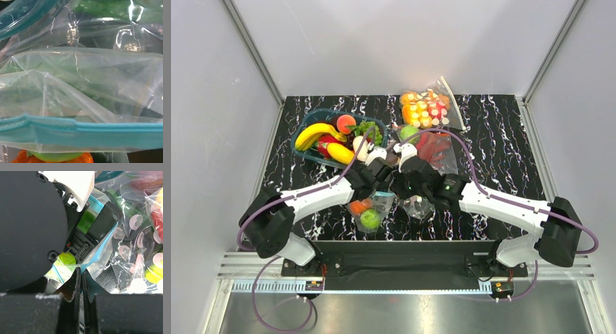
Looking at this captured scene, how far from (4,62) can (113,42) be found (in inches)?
4.26

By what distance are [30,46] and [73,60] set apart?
0.056 metres

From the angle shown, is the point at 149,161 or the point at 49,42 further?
the point at 49,42

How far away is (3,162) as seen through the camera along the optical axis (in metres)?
0.233

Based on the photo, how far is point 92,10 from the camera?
17.5 cm

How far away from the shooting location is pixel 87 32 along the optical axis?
7.36 inches

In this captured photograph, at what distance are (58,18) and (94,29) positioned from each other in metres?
0.038

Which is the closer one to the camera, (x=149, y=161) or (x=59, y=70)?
(x=149, y=161)

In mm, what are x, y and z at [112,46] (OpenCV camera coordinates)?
(26, -30, 177)

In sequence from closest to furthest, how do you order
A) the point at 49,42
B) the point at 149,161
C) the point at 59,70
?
the point at 149,161 → the point at 59,70 → the point at 49,42

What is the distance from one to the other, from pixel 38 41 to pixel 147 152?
0.146 meters

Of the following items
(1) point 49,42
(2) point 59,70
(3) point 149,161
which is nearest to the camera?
(3) point 149,161

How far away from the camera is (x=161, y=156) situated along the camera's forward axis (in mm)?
86

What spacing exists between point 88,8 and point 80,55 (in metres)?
0.041

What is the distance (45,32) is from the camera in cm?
19.9

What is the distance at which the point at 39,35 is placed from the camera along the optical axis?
0.200 meters

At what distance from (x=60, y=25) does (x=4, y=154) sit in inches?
6.28

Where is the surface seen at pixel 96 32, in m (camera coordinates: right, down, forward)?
(0.013, -0.044, 0.183)

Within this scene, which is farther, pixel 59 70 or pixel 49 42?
pixel 49 42

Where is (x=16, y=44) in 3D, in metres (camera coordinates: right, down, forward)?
(-0.067, -0.038, 0.203)

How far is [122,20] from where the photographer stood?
0.551ft

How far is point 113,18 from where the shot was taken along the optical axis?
6.74 inches

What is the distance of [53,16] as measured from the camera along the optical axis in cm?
19.4
